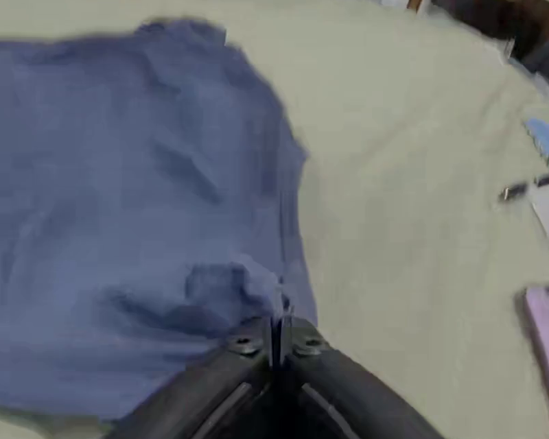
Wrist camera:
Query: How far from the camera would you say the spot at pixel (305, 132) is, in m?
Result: 0.397 m
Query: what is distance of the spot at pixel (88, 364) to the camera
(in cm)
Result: 17.4 cm
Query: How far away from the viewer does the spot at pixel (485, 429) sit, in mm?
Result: 217 mm
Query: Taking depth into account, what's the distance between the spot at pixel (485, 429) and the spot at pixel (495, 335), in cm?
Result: 7.8 cm
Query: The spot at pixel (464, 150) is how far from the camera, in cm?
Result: 43.6 cm
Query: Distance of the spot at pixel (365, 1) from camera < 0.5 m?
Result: No
